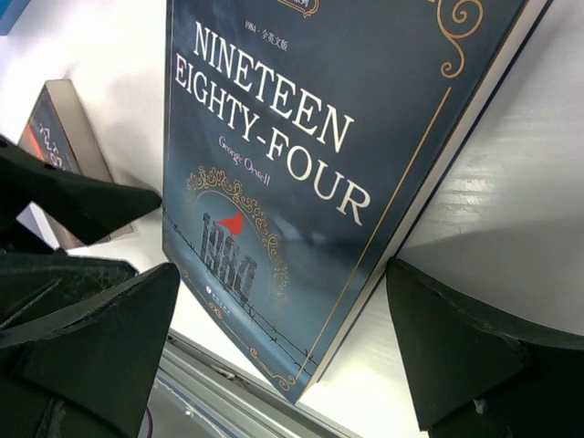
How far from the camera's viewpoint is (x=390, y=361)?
168 mm

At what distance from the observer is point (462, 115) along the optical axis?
88 mm

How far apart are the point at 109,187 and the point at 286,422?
21.4cm

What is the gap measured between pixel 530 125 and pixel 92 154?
1.072ft

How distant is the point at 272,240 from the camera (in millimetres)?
159

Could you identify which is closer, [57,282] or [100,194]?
[57,282]

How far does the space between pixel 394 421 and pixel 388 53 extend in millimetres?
171

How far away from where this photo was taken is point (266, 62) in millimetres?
126

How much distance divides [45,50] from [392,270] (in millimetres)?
376

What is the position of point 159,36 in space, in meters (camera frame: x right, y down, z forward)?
(-0.075, -0.104, 0.200)

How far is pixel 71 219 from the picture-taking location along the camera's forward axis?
272 mm

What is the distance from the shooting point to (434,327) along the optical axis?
96 mm

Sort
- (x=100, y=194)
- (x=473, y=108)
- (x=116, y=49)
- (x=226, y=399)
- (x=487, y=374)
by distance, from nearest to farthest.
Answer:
(x=487, y=374)
(x=473, y=108)
(x=116, y=49)
(x=100, y=194)
(x=226, y=399)

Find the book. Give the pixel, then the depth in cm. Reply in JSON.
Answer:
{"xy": [301, 155], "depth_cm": 12.9}

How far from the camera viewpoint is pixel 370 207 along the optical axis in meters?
0.116

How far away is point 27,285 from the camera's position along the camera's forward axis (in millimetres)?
190

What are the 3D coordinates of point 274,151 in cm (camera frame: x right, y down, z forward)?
(-0.7, -2.7, 13.8)

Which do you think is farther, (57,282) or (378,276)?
(57,282)
